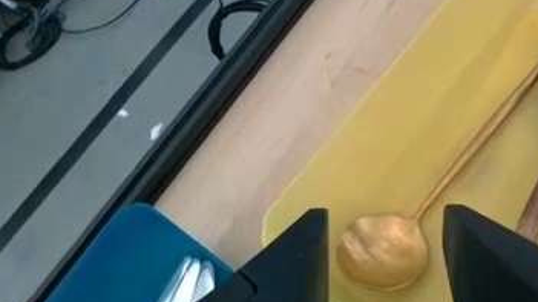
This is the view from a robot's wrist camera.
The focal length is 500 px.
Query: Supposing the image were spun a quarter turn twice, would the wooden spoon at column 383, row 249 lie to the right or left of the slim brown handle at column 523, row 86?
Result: right
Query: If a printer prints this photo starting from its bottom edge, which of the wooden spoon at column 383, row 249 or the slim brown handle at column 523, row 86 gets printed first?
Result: the wooden spoon
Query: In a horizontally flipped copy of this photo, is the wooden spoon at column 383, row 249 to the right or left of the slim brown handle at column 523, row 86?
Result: right
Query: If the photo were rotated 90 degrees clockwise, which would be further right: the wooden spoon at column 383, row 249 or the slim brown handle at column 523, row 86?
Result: the slim brown handle
